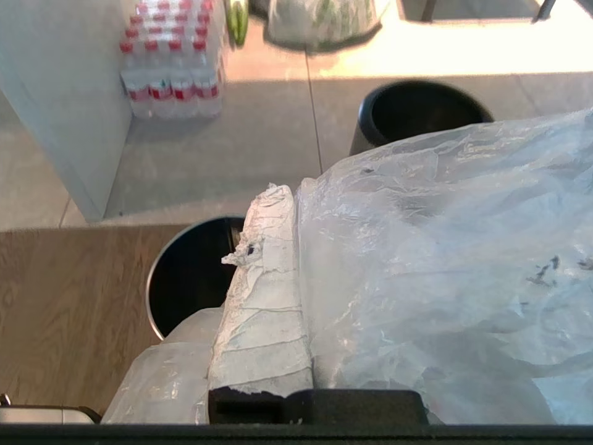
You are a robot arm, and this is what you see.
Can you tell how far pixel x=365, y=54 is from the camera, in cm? 132.1
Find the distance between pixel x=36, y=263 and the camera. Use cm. 81.0
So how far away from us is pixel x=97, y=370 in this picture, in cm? 69.0
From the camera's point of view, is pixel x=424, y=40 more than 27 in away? Yes.
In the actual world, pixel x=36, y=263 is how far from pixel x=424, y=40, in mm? 1336
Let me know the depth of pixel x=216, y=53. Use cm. 104.4
